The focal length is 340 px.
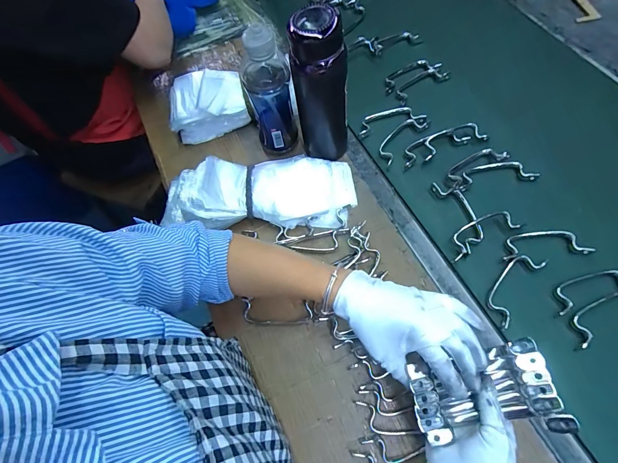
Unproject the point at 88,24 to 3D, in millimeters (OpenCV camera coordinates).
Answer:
(-357, -336, 550)

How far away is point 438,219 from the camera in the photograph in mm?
545

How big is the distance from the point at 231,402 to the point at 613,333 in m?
0.890

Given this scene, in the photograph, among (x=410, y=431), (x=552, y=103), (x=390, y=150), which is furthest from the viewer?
(x=552, y=103)

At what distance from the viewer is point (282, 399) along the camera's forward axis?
0.446 m

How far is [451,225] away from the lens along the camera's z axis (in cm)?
53.4

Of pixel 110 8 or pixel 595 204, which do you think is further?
pixel 595 204

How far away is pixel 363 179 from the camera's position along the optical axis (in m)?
0.585

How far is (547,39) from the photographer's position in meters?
0.722

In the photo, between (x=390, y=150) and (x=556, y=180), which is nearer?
(x=390, y=150)

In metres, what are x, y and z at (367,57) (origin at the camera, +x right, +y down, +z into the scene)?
(0.121, -0.363, 0.709)

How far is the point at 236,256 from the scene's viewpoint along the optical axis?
411 mm

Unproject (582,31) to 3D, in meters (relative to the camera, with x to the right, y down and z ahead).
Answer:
(0.582, -0.426, 0.721)

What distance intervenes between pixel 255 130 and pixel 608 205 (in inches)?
31.54

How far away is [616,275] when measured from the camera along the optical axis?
1.566ft

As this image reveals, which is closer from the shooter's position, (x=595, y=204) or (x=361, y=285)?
(x=361, y=285)

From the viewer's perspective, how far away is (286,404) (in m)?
0.444

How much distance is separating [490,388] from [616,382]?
1.971ft

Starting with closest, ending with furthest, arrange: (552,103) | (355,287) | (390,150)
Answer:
(355,287), (390,150), (552,103)

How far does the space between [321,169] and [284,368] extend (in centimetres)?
30.8

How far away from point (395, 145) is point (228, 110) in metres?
0.307

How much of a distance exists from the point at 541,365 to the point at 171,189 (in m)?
0.581

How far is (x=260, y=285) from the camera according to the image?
1.368 feet
